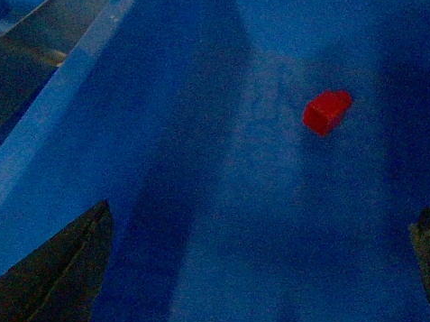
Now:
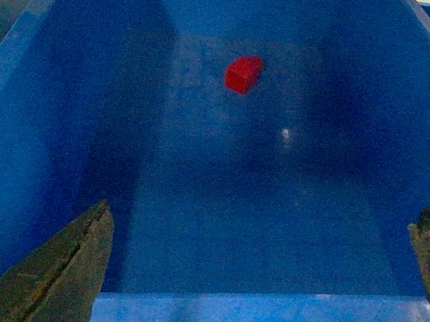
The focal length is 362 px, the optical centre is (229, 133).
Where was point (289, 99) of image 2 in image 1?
[378, 147]
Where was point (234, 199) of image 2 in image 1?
[298, 277]
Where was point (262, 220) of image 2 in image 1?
[330, 312]
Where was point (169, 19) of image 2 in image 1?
[247, 34]
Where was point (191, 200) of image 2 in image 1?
[247, 270]
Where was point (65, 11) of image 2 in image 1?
[123, 42]
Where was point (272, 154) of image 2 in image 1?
[351, 220]
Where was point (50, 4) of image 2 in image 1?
[104, 38]
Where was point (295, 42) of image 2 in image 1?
[391, 72]
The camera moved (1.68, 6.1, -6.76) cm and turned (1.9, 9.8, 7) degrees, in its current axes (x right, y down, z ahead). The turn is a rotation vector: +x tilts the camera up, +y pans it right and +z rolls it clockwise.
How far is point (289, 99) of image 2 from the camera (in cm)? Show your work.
Match in image 1: (378, 147)
Lens distortion: small
Corrected for the turn = (378, 147) rotated by (-1.9, -9.8, -7) degrees = (311, 144)
Parallax in y = 144 - 99 = 45 px
Pixels from centre = 144 - 133 = 11 px
Depth = (focal length * move down - pixels from centre * move ahead) / parallax = (362 * 6.1 - 11 * (-6.76)) / 45 = (2208.2 - (-74.36)) / 45 = 2282.56 / 45 = 50.7 cm
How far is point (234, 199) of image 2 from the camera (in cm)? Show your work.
Match in image 1: (298, 277)
Lens distortion: small
Corrected for the turn = (298, 277) rotated by (-1.9, -9.8, -7) degrees = (253, 282)
Parallax in y = 282 - 199 = 83 px
Pixels from centre = 282 - 133 = 149 px
Depth = (focal length * move down - pixels from centre * move ahead) / parallax = (362 * 6.1 - 149 * (-6.76)) / 83 = (2208.2 - (-1007.24)) / 83 = 3215.44 / 83 = 38.7 cm
